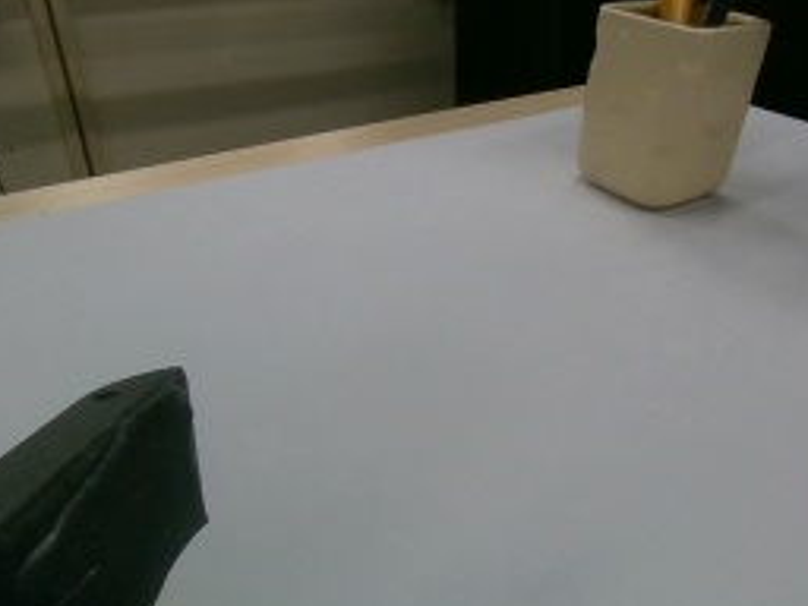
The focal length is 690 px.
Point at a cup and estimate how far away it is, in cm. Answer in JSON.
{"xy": [670, 77], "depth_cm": 38.4}
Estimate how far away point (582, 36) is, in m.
1.38
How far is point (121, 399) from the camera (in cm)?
7.8
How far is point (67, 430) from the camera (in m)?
0.07
